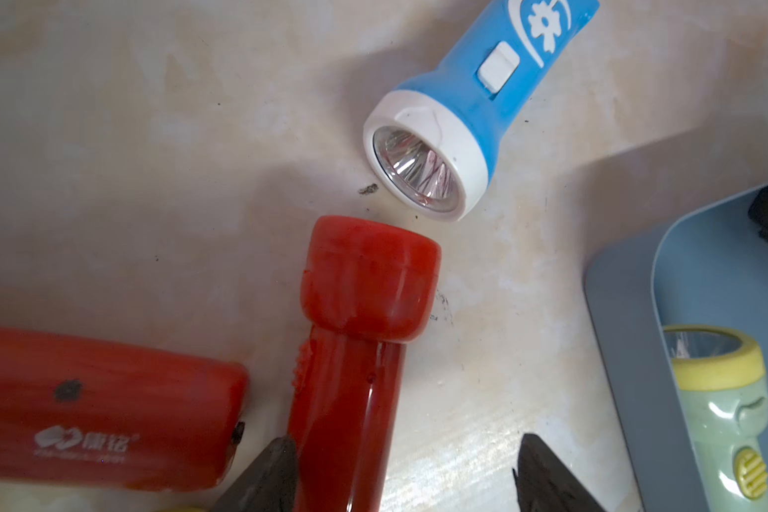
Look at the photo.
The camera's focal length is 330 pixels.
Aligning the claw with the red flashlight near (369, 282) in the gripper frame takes 0.9 centimetres to the left and 4.2 centimetres up.
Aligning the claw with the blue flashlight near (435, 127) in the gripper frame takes 1.0 centimetres to the right and 7.9 centimetres up.
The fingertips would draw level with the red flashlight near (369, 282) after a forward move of 2.1 centimetres.
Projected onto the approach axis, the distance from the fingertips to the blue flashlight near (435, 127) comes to 4.3 centimetres.
